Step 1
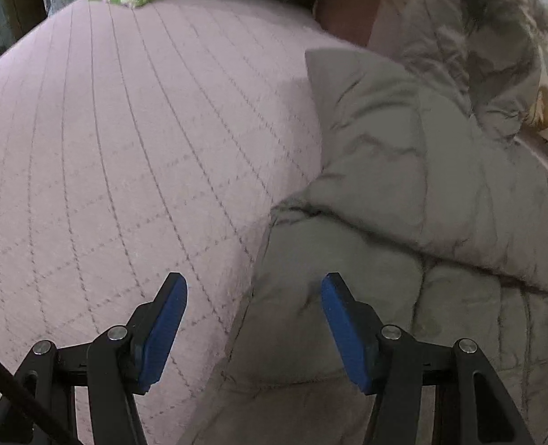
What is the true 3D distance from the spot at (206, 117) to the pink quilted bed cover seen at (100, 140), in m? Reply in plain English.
In the real scene, the spot at (206, 117) and the pink quilted bed cover seen at (100, 140) are separated by 0.090 metres, point to point.
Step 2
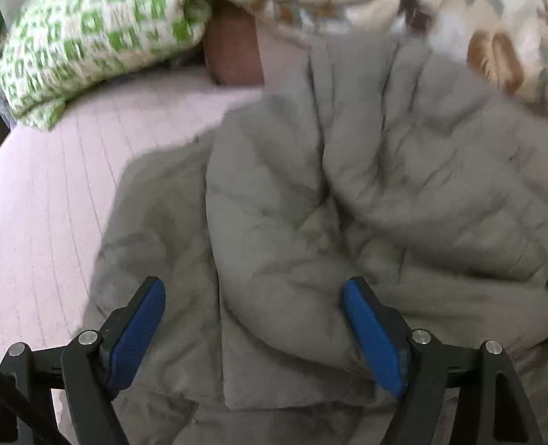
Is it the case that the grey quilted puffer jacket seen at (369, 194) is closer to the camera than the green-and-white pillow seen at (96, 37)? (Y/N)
Y
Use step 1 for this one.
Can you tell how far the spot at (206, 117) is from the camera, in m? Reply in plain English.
The distance from the camera to the spot at (206, 117) is 0.210 metres.
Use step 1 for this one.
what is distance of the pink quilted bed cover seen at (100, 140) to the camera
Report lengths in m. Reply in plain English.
The pink quilted bed cover seen at (100, 140) sits 0.180 metres from the camera.
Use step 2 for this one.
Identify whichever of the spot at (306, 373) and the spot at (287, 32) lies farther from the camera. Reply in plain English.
As for the spot at (306, 373) and the spot at (287, 32), the farther away is the spot at (287, 32).
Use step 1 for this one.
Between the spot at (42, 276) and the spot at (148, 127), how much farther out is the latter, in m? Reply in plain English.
Depth-wise, the spot at (148, 127) exceeds the spot at (42, 276) by 0.070 metres.
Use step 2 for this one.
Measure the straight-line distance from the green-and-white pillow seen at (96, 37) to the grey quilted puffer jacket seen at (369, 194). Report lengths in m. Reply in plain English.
A string stretched from the green-and-white pillow seen at (96, 37) to the grey quilted puffer jacket seen at (369, 194) would measure 0.385 metres.
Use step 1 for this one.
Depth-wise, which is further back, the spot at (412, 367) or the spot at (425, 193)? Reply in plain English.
Measured from the camera, the farther of the spot at (412, 367) and the spot at (425, 193) is the spot at (425, 193).
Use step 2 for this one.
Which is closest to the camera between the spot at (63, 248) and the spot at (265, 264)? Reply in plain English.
The nearer to the camera, of the spot at (63, 248) and the spot at (265, 264), is the spot at (265, 264).
